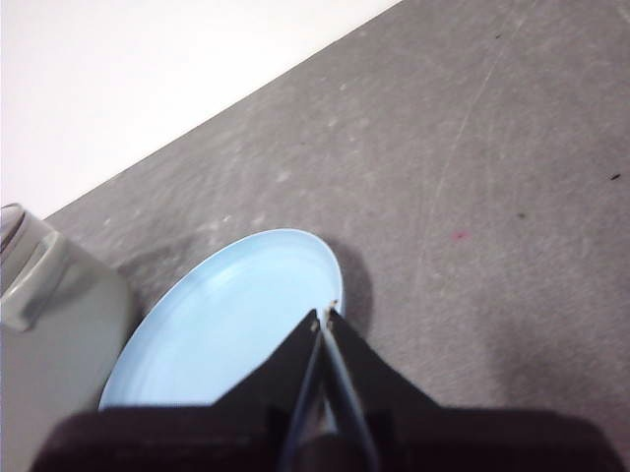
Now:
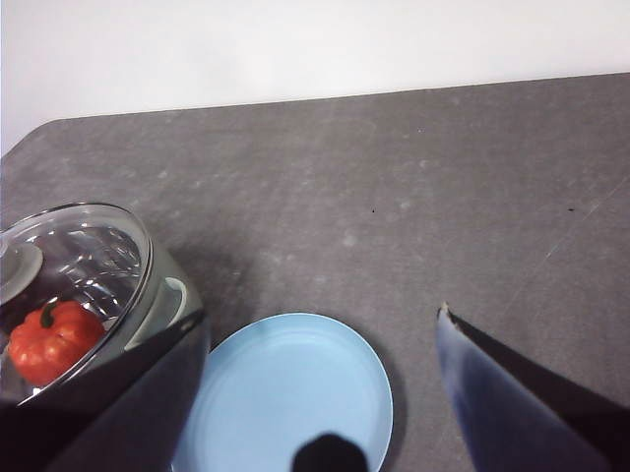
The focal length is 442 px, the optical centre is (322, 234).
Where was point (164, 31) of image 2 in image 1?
[77, 96]
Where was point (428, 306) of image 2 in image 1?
[373, 182]
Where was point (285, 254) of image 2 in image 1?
[222, 218]
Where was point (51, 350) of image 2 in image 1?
out of view
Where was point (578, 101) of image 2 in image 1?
out of view
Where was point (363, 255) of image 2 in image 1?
[299, 179]
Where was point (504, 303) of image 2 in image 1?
[452, 137]
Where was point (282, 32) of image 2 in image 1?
[179, 47]
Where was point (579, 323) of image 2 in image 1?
[541, 108]
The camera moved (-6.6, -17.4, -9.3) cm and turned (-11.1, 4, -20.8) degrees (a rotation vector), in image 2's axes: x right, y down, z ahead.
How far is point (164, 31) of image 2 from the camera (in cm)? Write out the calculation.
Same point in image 1: (77, 96)
Lens distortion: small
Corrected for the turn = (77, 96) rotated by (11.1, -4, 20.8) degrees = (99, -112)
Disparity in y = -112 − 31 = -143 px
Pixels from centre = -112 − 234 = -346 px
Depth = (focal length × move down − pixels from centre × move ahead) ÷ disparity = (442 × (-17.4) − (-346) × (-9.3)) ÷ (-143) = (-7690.8 − 3217.8) ÷ (-143) = -10908.6 ÷ (-143) = 76.3 cm
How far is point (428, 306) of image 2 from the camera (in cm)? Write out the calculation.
Same point in image 1: (373, 182)
Lens distortion: small
Corrected for the turn = (373, 182) rotated by (11.1, -4, 20.8) degrees = (375, 112)
Disparity in y = 112 − 306 = -194 px
Pixels from centre = 112 − 234 = -122 px
Depth = (focal length × move down − pixels from centre × move ahead) ÷ disparity = (442 × (-17.4) − (-122) × (-9.3)) ÷ (-194) = (-7690.8 − 1134.6) ÷ (-194) = -8825.4 ÷ (-194) = 45.5 cm
